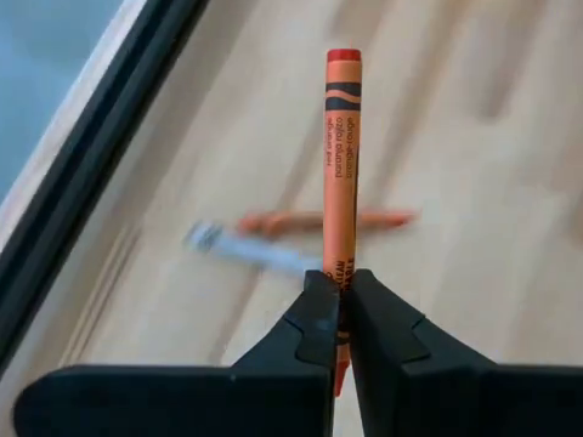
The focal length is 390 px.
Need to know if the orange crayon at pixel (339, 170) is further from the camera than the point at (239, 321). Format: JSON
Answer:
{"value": false}
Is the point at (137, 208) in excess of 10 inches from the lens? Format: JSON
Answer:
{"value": false}
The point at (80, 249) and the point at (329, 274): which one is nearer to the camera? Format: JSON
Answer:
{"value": "point at (329, 274)"}
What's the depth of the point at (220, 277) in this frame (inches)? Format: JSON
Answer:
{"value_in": 8.1}
